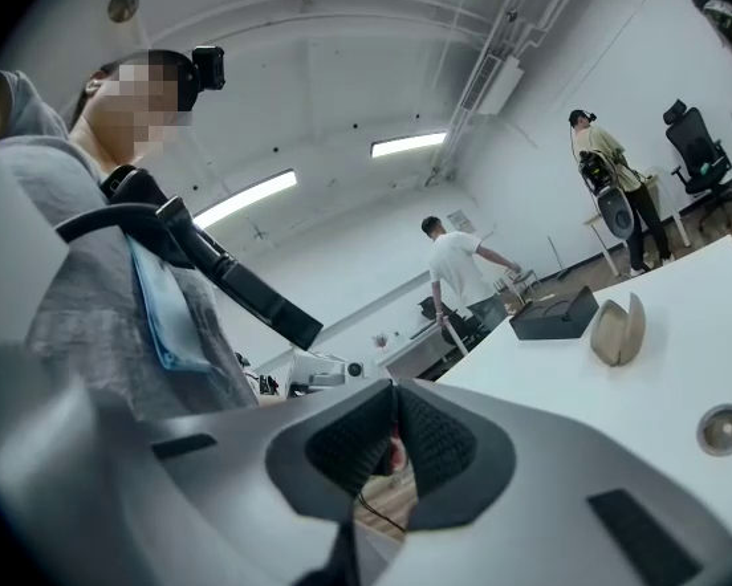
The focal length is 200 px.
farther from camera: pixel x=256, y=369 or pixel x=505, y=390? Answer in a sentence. Pixel x=256, y=369 is deeper.
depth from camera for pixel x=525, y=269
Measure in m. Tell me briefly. Roughly 3.21 metres from the viewpoint.
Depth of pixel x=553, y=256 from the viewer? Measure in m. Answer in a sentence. That's 2.55 metres.
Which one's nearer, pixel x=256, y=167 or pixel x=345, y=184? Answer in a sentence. The closer one is pixel x=256, y=167.
